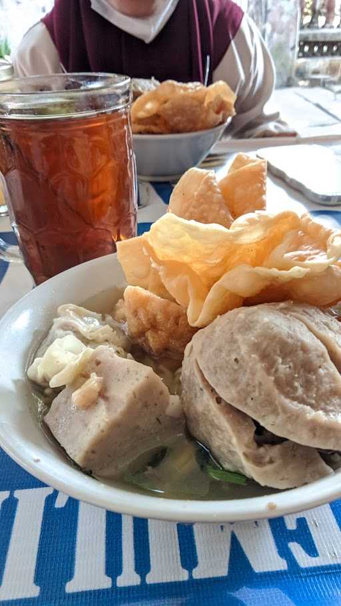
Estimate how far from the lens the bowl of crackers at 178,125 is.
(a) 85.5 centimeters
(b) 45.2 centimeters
a

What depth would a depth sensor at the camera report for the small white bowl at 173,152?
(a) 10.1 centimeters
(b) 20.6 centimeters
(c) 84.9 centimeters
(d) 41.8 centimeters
c

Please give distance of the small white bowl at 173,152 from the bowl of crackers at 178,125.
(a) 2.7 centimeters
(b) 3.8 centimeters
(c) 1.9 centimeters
b

